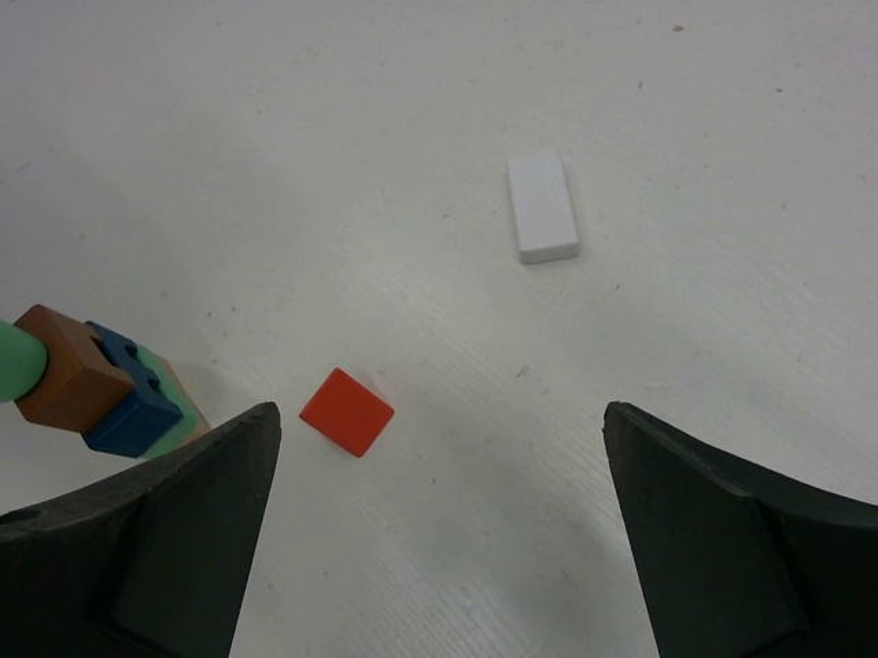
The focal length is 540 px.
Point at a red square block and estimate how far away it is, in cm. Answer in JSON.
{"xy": [346, 411], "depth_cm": 26.0}
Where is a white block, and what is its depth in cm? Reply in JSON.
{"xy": [541, 199], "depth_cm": 28.6}
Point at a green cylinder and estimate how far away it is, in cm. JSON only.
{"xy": [22, 352], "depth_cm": 19.9}
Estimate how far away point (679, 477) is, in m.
0.100
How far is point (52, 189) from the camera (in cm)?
37.7
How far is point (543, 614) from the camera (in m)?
0.225
